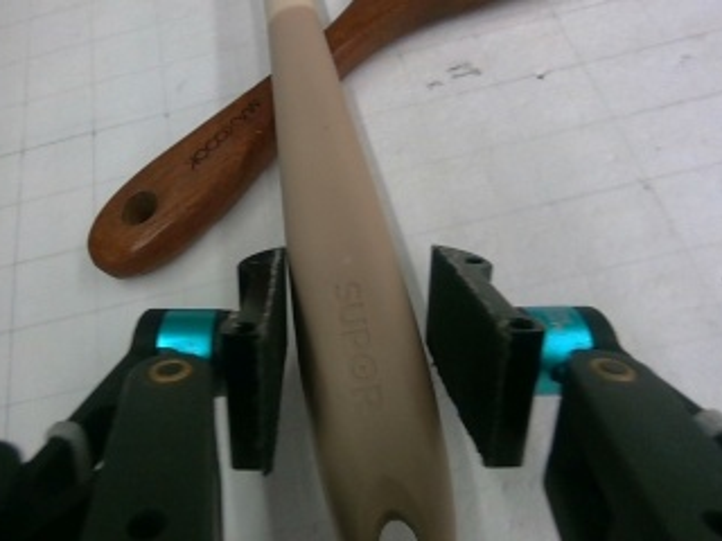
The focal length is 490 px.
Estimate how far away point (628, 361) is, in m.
0.07
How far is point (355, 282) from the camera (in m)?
0.08
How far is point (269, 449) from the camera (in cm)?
7.6
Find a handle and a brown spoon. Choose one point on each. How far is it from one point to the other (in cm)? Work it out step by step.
Handle: pixel (380, 442), depth ≈ 7.2 cm
Brown spoon: pixel (177, 197), depth ≈ 12.1 cm
Difference in the image plane ≈ 6.1 cm
Depth difference = 12.1 - 7.2 = 4.9 cm
Straight-line distance = √(difference in the image plane² + depth difference²) = √(6.1² + 4.9²) = 7.8 cm
